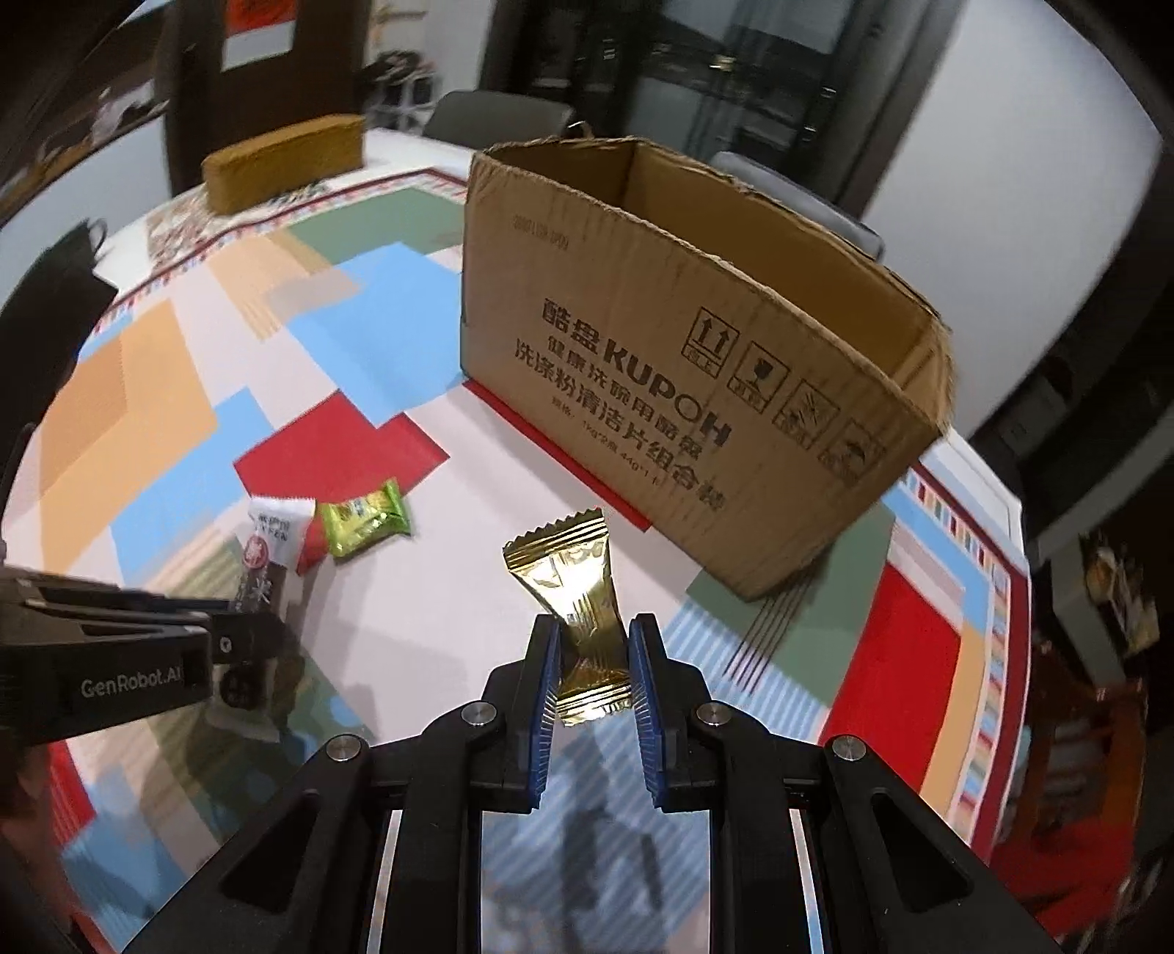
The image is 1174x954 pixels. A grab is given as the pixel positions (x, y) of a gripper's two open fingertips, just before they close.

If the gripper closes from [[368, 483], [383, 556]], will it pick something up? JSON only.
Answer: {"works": true}

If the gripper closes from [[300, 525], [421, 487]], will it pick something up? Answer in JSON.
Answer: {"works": true}

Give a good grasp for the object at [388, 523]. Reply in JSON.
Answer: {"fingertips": [[363, 487], [388, 558]]}

